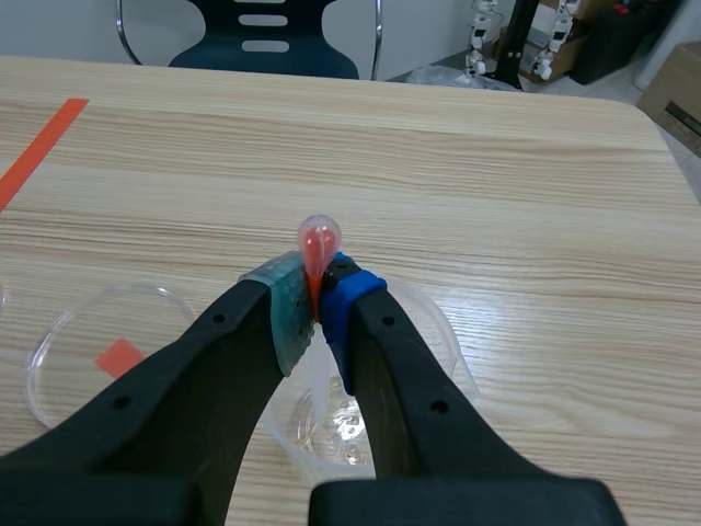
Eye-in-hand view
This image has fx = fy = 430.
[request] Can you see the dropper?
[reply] Yes.
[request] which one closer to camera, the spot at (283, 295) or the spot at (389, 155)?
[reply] The spot at (283, 295).
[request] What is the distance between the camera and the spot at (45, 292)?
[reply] 26.8cm.
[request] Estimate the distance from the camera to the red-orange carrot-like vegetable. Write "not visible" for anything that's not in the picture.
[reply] not visible
